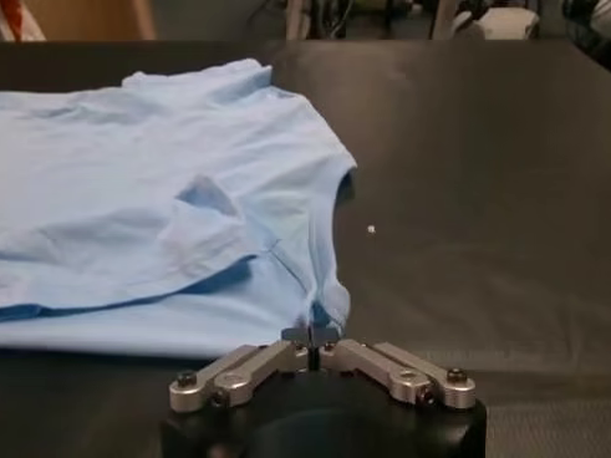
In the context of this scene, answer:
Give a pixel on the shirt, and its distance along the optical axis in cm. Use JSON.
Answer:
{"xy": [50, 162], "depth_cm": 33.6}

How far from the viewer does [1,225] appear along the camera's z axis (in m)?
0.28

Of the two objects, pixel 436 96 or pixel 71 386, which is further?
pixel 436 96

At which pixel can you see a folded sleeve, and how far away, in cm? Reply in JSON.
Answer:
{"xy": [199, 217], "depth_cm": 27.6}

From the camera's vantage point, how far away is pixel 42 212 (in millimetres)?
284

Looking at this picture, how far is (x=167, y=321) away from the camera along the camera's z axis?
0.24 metres

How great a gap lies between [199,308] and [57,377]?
0.08m

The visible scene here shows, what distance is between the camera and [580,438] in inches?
7.57

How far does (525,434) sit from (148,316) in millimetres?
209

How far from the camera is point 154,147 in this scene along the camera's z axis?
351 millimetres

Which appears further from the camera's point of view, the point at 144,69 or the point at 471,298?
the point at 144,69

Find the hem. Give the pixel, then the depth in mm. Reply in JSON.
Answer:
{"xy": [317, 314], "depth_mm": 246}

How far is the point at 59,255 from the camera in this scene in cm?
26.3

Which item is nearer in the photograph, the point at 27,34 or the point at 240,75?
the point at 240,75

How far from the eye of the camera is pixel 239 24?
124.05 inches

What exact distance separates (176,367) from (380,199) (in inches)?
7.45

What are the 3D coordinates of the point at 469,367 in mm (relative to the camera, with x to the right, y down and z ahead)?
(87, 74, 219)

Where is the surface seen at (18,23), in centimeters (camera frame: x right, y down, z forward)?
(-79.7, -57.0, 109.8)

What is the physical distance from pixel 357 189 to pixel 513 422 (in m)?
0.19

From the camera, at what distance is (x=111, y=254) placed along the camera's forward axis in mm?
266
